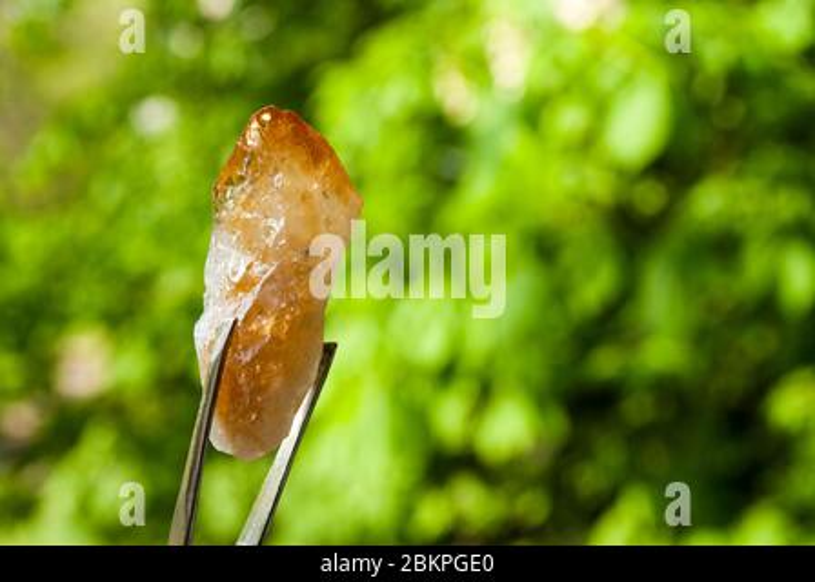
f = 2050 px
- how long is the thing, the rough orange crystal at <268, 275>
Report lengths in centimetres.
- about 4.0 centimeters
